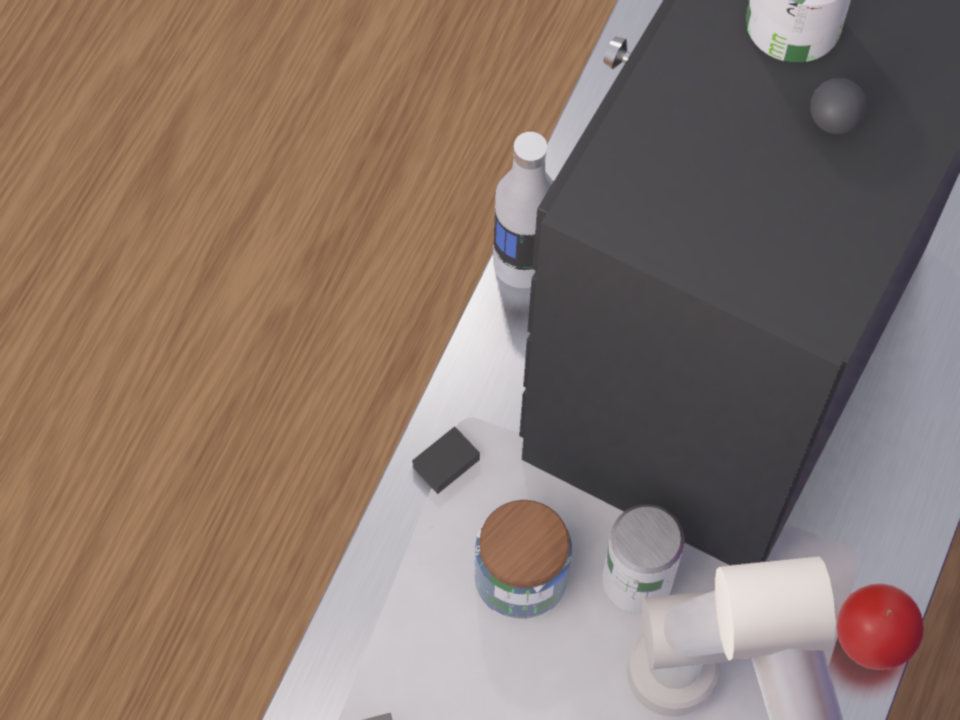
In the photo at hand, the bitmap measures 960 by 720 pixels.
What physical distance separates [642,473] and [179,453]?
1.131 m

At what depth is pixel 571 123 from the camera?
2213mm

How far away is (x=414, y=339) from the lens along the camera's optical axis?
9.803 ft

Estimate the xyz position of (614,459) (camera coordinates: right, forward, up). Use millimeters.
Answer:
(123, 1935, -91)

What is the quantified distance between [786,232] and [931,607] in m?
1.347

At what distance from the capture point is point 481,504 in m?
2.036

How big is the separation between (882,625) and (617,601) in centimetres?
24.4

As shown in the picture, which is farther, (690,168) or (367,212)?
(367,212)

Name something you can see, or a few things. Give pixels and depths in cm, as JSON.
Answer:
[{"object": "jar", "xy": [522, 559], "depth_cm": 190.6}, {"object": "bottle", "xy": [520, 210], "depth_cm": 199.7}]

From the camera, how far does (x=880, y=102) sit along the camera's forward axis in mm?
1661

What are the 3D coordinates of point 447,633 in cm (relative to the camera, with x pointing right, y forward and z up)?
(-3.0, 198.2, -25.5)

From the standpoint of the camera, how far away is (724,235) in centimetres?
161.0

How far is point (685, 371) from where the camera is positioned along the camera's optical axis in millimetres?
1705

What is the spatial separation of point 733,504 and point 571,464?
0.183 metres

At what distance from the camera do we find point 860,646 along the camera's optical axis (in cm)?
192.4

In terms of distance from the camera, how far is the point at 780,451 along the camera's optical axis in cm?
174.2

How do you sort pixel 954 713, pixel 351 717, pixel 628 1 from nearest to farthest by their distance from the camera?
pixel 351 717 → pixel 628 1 → pixel 954 713

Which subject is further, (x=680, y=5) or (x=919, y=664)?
(x=919, y=664)
